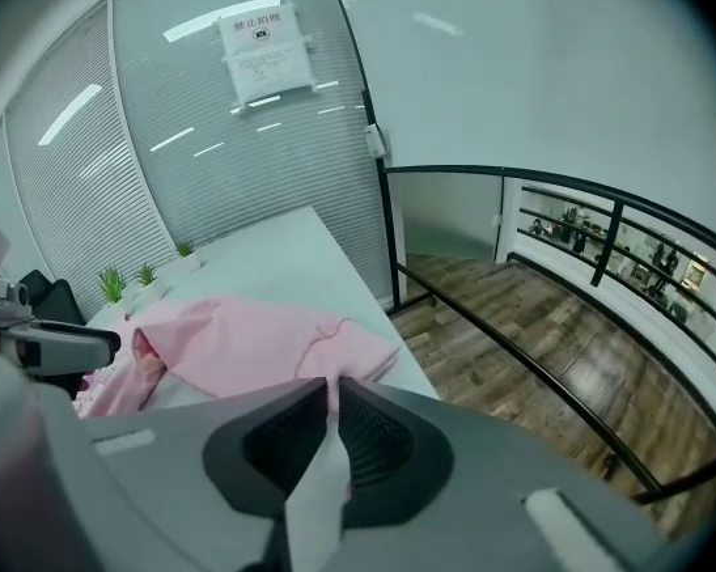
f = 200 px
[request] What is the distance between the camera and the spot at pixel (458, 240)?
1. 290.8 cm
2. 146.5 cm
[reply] 2
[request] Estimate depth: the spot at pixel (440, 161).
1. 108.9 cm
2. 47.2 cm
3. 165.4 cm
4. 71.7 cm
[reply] 2
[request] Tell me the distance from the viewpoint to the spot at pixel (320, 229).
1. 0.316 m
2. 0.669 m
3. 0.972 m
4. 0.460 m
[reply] 4
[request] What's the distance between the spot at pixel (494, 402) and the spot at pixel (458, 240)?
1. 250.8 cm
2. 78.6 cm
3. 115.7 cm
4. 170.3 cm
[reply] 3
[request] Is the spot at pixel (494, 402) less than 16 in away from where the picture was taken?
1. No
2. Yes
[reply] 1
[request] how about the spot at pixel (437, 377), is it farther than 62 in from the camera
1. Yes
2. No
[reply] 2
